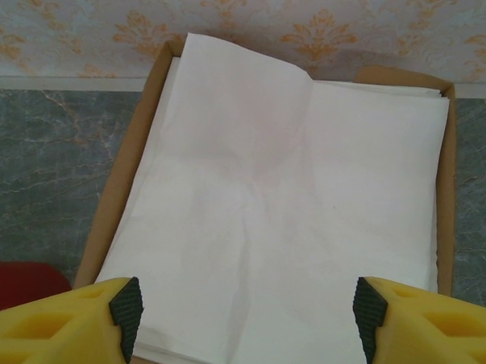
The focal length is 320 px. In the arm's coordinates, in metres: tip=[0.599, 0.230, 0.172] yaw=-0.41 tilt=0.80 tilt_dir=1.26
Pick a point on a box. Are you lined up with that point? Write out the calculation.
Box: pixel (114, 197)
Spot straight below the gripper: (262, 287)
Offset right in the picture ≈ -0.099 m
Offset up in the picture ≈ 0.056 m
Picture right, in the arm's axes = (cos(yaw), sin(yaw)) = (cos(-0.41), sin(-0.41)) = (0.917, -0.399)
Picture up, in the arm's axes = (-sin(yaw), cos(yaw)) = (0.399, 0.917)
Move = offset right · picture right + offset up · picture up = -0.099 · (0.917, -0.399) + 0.056 · (0.399, 0.917) = (-0.068, 0.091) m
Goal = tip + move = (0.599, 0.230) + (-0.068, 0.091) = (0.531, 0.321) m
Distance to move = √((-0.068)² + 0.091²) = 0.114 m
Lined up (within 0.02 m)? 0.114 ≥ 0.02, so no
